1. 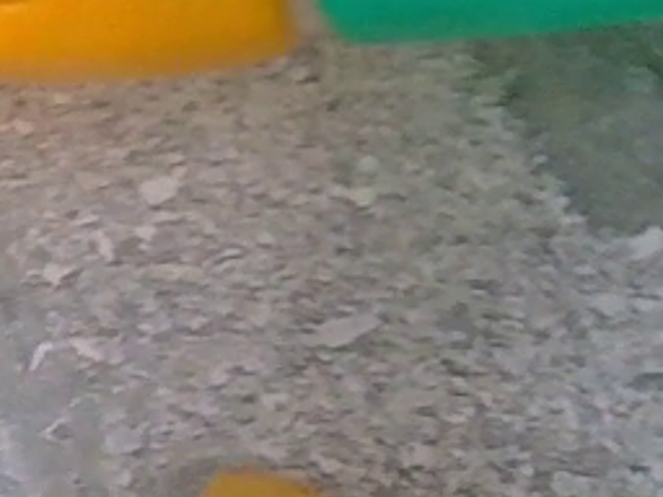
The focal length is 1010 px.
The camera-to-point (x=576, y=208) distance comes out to 3.8 inches.
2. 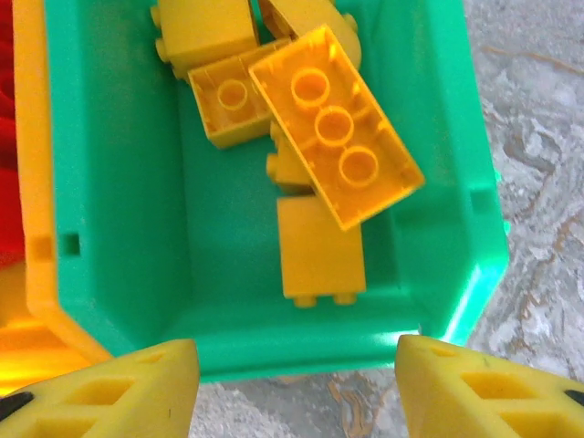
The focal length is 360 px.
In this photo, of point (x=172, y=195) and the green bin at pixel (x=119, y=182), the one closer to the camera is the green bin at pixel (x=119, y=182).
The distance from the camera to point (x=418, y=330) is 4.9 inches.
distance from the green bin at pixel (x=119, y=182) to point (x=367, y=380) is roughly 5.3 inches
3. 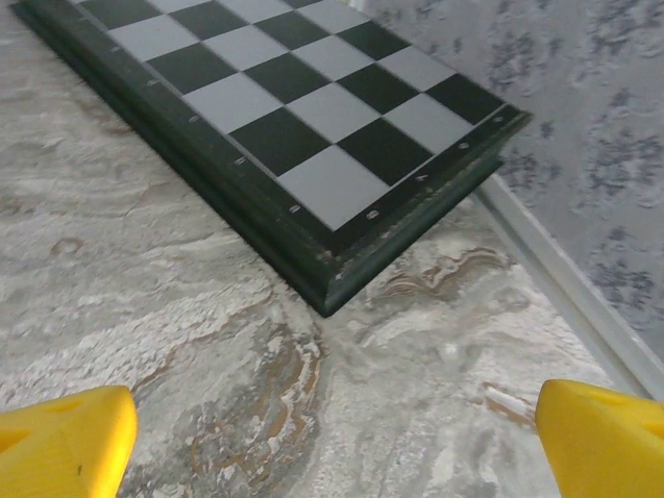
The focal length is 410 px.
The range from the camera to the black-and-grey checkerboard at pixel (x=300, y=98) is 9.3 inches.
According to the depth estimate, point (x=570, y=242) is 11.8 inches from the camera.
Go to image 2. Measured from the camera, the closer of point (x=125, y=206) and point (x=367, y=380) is point (x=125, y=206).
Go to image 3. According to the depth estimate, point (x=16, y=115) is 10.1 inches from the camera.
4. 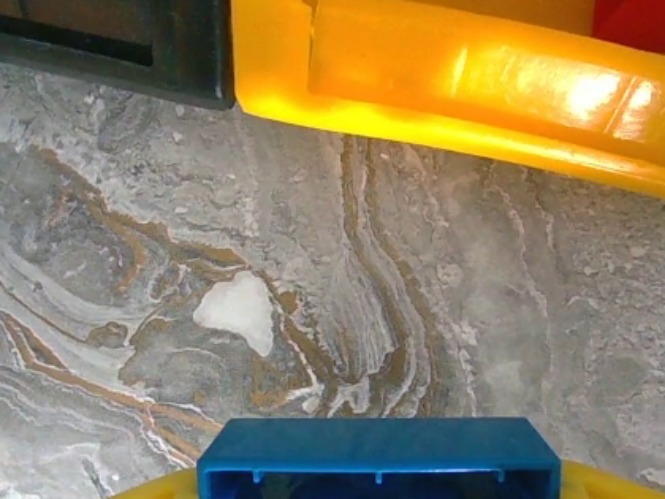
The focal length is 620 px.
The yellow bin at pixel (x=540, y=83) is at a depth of 4.5 inches.
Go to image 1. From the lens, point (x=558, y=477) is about 3.8 inches away.
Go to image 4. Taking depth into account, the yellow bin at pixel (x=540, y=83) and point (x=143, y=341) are 4.4 inches apart.
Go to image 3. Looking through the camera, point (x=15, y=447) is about 2.5 inches away.
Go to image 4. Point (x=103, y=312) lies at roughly 6.3 inches from the camera.
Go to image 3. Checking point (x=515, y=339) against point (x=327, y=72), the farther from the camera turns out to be point (x=327, y=72).
